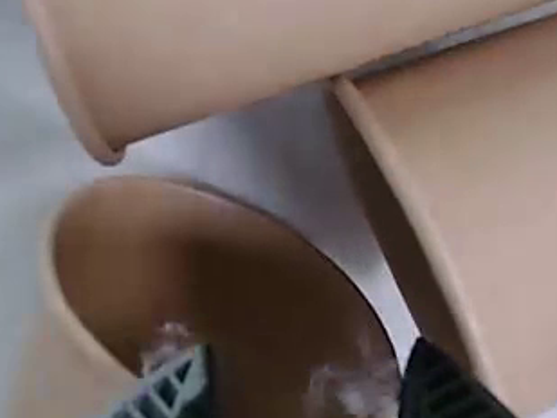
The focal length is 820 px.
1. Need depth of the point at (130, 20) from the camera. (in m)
0.106m
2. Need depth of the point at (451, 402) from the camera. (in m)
0.118m
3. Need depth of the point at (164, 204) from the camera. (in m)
0.171m
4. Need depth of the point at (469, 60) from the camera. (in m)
0.137m
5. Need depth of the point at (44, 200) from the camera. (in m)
0.180m
